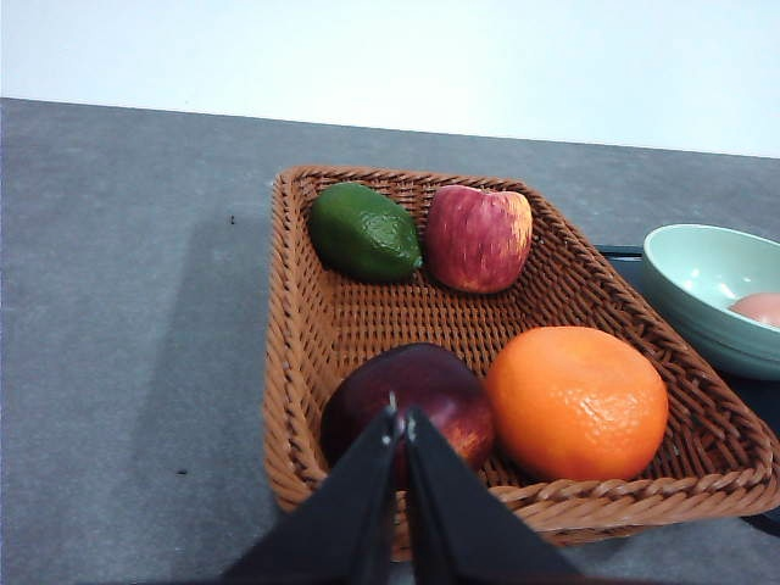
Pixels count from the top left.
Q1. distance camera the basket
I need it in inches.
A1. 9.3

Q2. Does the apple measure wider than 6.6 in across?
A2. Nope

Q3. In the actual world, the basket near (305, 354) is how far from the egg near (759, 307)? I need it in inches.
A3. 11.9

